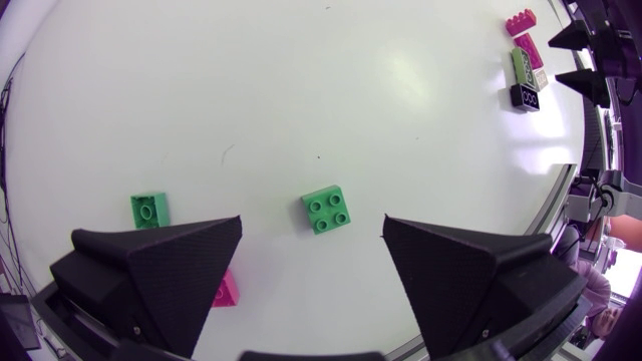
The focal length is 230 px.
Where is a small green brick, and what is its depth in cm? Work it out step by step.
Location: (324, 202)
Edge pixels: (320, 190), (333, 228)
Size in the image = sqrt((333 - 320)^2 + (228 - 190)^2) = 40 px
True size ≈ 3.3 cm
Distance from the camera = focal length * true size / size in the image = 230 * 3.3 / 40 = 19.0 cm
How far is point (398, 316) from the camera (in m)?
0.207
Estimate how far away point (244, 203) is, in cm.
19.1
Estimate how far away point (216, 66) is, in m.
0.187
